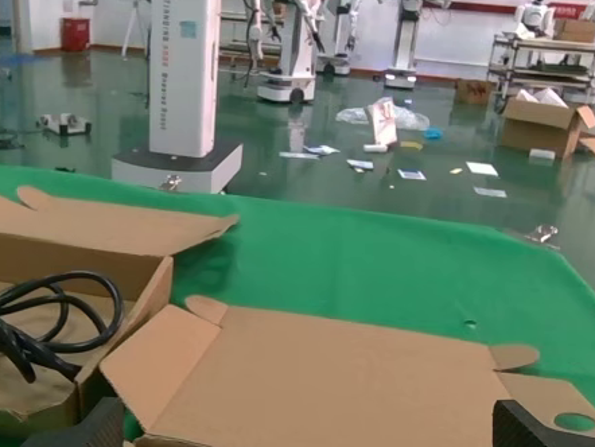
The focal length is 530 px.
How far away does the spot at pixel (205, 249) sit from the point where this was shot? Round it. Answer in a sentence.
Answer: The range from the camera to the spot at pixel (205, 249) is 62 centimeters.
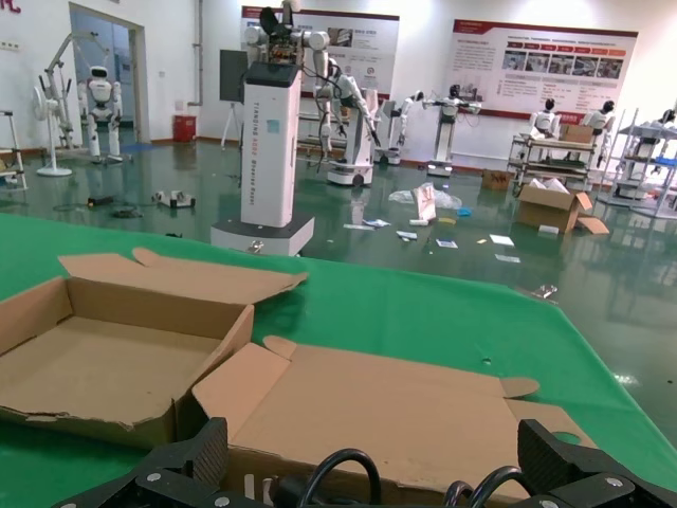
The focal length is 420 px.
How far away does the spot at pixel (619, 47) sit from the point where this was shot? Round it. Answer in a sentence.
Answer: The range from the camera to the spot at pixel (619, 47) is 596 centimeters.
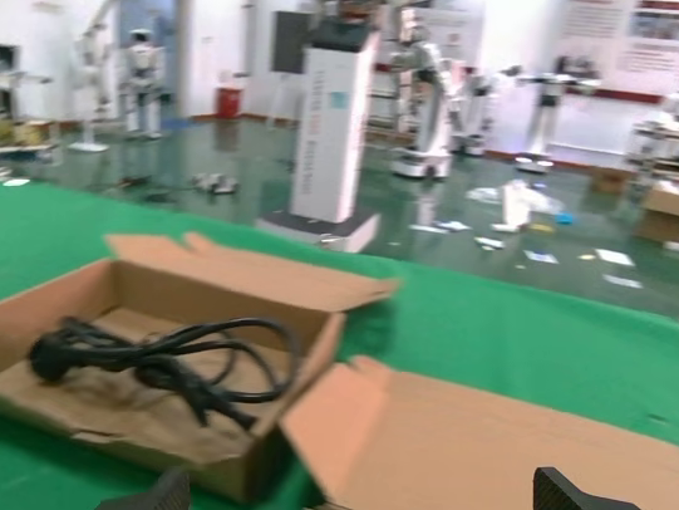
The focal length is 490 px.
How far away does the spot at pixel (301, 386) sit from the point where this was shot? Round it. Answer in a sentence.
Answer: The range from the camera to the spot at pixel (301, 386) is 33 centimeters.
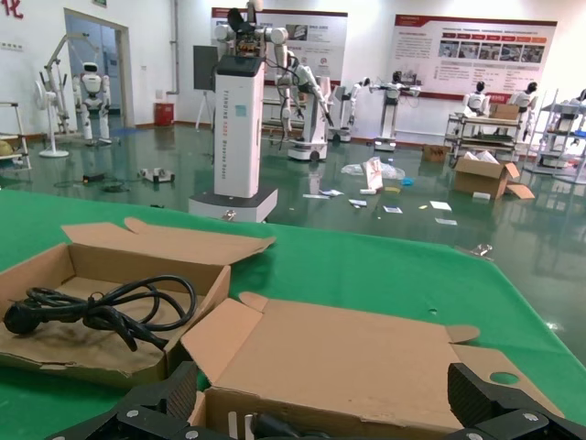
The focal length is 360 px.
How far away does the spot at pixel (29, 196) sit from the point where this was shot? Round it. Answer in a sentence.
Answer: The range from the camera to the spot at pixel (29, 196) is 85 centimeters.
